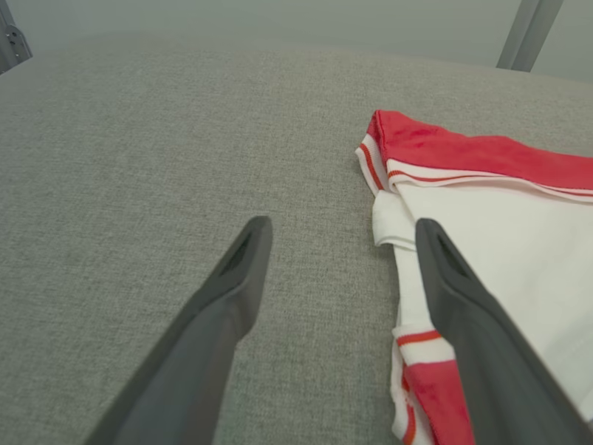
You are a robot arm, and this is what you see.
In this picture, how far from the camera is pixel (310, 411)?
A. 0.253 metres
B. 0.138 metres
B
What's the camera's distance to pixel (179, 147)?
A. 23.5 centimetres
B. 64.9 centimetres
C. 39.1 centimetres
A
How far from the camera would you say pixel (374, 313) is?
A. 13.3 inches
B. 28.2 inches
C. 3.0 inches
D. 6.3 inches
D
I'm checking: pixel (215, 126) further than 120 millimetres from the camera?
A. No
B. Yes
B
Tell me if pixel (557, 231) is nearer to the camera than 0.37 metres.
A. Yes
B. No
A
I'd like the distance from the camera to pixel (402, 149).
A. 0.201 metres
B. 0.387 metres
A
